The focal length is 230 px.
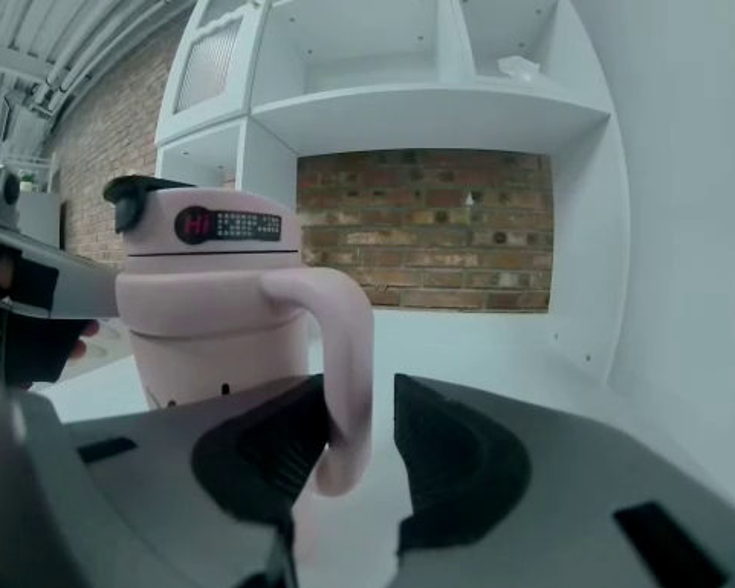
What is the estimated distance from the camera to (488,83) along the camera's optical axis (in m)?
0.249

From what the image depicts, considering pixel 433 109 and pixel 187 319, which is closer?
pixel 187 319

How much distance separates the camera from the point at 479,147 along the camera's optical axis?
0.465m

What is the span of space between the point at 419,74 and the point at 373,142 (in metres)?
0.258

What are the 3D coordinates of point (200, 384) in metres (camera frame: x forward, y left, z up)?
(0.079, 0.066, -0.038)

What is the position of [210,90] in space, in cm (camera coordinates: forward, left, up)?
(31.7, 33.6, 42.1)

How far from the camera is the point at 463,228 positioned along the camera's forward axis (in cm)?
58.9

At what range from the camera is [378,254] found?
0.639m

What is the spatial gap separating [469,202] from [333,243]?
402 mm

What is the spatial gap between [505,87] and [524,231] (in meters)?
0.415

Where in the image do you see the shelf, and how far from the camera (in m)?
(433,106), 0.314 m

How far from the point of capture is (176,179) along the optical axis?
0.426m

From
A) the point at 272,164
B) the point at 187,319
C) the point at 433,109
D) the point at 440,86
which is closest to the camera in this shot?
the point at 187,319

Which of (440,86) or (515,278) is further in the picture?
(515,278)

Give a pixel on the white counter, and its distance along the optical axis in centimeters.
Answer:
(521,338), 52.3 centimeters

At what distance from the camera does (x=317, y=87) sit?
0.499 metres

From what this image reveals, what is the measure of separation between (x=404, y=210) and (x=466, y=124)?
0.276 meters

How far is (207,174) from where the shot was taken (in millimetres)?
518

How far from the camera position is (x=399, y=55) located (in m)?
0.440
